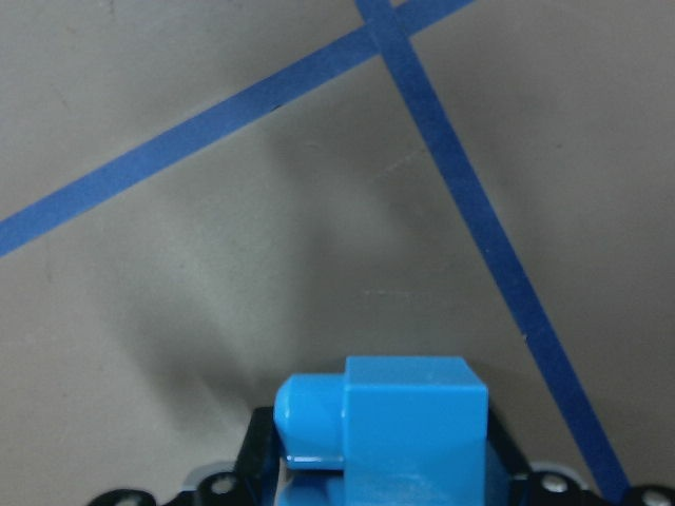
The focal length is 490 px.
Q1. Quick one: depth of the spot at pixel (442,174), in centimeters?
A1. 15.8

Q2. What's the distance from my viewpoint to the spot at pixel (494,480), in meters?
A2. 0.130

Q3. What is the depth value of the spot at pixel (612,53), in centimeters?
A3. 15.6

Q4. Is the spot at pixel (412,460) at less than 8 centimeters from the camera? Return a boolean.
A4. False

